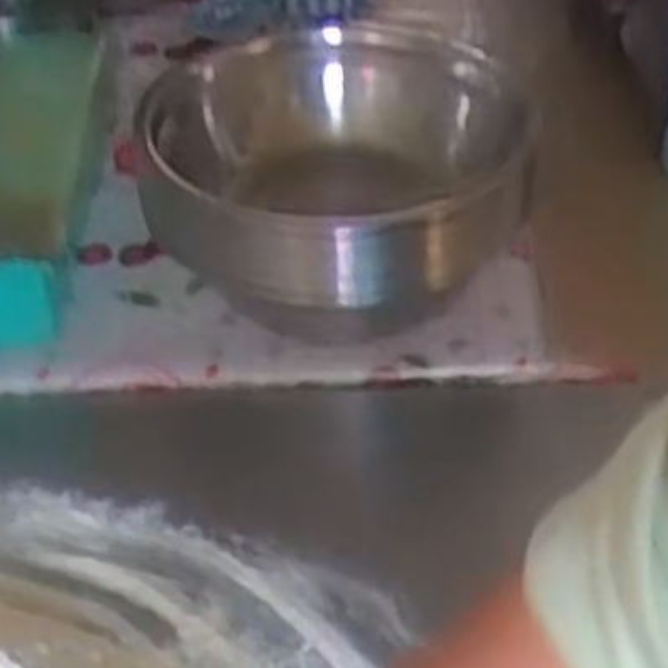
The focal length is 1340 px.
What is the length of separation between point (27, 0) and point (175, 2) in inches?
4.72

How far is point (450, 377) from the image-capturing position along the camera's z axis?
84.0 cm

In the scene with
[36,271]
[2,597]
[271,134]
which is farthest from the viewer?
[271,134]

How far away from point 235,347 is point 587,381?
22.4 centimetres

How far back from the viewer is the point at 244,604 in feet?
2.36

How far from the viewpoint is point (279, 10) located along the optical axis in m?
1.19

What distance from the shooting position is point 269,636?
71.0 centimetres

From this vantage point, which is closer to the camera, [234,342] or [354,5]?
[234,342]

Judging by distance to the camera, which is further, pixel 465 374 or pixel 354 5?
pixel 354 5

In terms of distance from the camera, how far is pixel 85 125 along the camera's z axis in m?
1.01

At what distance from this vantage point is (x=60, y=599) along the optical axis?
70.4 cm

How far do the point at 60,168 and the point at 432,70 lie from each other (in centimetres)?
27.1

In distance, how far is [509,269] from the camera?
2.905ft

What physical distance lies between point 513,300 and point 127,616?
0.34 m

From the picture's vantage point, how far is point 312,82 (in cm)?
91.9

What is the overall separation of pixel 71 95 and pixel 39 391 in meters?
0.27

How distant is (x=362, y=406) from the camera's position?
856mm

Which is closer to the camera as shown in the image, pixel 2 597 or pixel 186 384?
pixel 2 597

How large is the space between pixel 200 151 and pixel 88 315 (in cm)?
13.4

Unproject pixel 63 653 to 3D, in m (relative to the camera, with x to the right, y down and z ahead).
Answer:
(-0.127, 0.151, 0.633)

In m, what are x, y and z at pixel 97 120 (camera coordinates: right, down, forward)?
(-0.174, -0.157, 1.031)

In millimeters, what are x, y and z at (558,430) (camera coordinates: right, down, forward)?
(150, 64, 884)

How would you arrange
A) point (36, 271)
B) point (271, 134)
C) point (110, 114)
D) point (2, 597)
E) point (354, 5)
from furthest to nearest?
point (354, 5) > point (110, 114) > point (271, 134) > point (36, 271) > point (2, 597)
